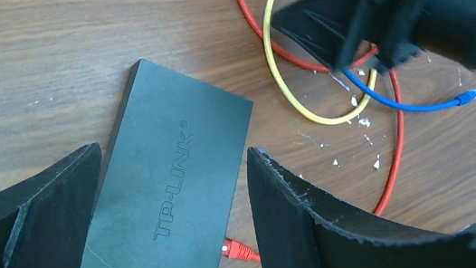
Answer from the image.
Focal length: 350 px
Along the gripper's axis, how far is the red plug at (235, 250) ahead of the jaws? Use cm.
1.1
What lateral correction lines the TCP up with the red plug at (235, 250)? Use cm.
4.2 to the right
